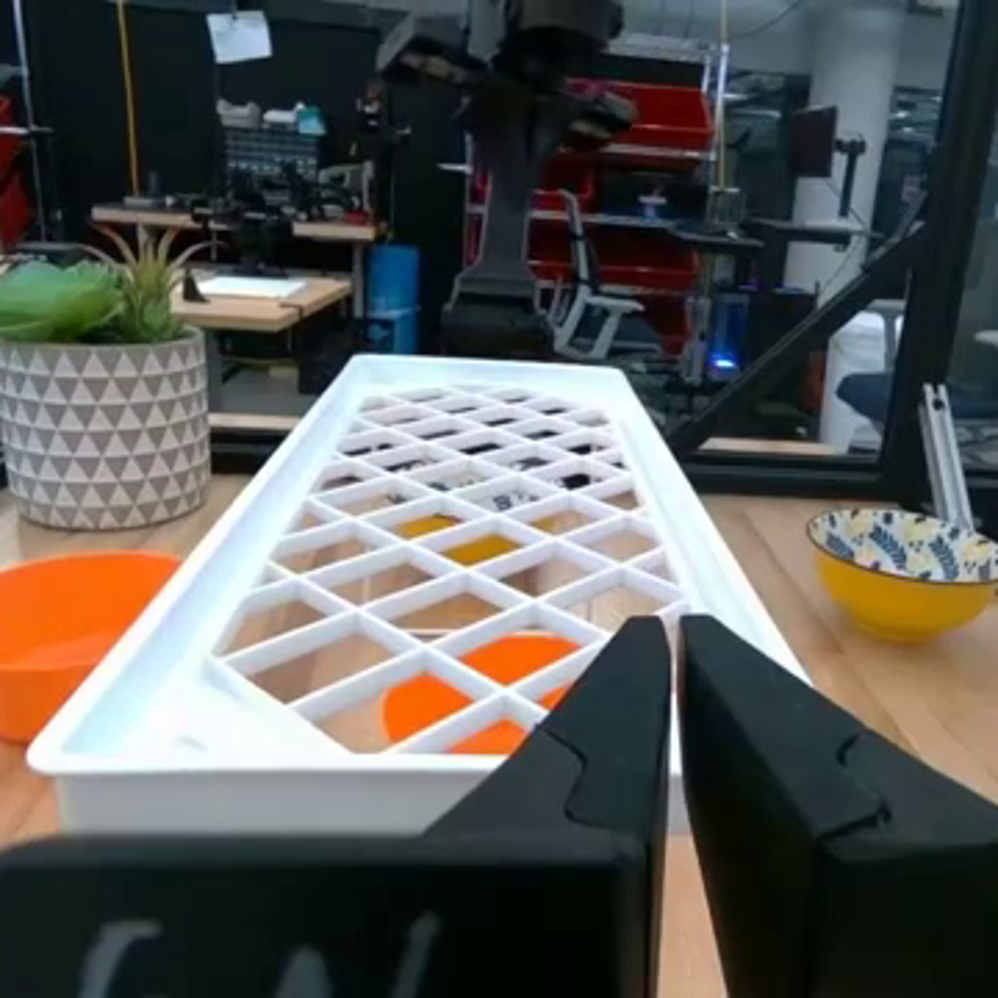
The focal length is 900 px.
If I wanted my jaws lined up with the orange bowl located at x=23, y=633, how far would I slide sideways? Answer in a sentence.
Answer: Lining my fingers up with the orange bowl located at x=23, y=633 takes a sideways move of 28.8 centimeters to the left.
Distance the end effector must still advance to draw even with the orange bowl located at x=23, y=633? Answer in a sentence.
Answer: Along the gripper's pointing direction, the orange bowl located at x=23, y=633 lies ahead of the fingertips by 28.6 centimeters.
